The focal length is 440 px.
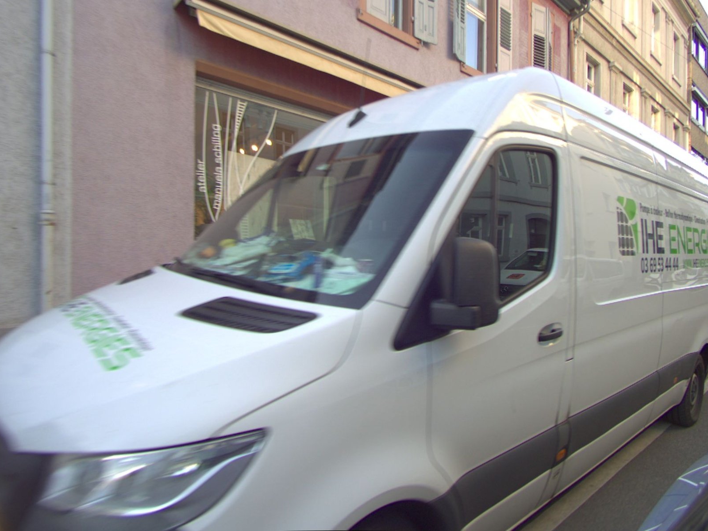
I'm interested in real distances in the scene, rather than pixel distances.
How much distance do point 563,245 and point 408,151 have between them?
89cm

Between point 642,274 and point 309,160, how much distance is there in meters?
2.31

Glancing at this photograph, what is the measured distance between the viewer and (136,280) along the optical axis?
2.00 metres

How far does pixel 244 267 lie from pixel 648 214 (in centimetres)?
279

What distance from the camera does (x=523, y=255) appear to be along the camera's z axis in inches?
88.9

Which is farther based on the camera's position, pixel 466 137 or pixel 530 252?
pixel 530 252

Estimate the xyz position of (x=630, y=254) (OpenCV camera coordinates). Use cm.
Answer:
(174, -6, 282)

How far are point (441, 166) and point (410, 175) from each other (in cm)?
13

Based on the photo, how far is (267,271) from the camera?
172cm

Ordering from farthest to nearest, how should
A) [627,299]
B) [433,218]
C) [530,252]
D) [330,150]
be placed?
[627,299] > [330,150] > [530,252] > [433,218]

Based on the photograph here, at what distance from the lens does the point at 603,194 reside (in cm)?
259

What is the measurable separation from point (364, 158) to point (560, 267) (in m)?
1.06

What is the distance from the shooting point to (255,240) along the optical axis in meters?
1.98

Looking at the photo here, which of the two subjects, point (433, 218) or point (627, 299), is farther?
point (627, 299)

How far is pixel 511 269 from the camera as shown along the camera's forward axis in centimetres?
224

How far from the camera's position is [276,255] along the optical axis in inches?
86.1

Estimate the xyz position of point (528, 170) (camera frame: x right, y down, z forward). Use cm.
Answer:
(87, -46, 223)

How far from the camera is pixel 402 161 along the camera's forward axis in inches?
71.4

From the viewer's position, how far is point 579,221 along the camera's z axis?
2.28 m

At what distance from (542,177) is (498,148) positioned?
0.40 m

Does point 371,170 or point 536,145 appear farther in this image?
point 536,145

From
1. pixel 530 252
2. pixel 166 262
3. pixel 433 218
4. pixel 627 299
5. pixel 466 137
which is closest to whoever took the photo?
pixel 433 218

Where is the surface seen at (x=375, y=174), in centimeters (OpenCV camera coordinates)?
(9, -38, 187)
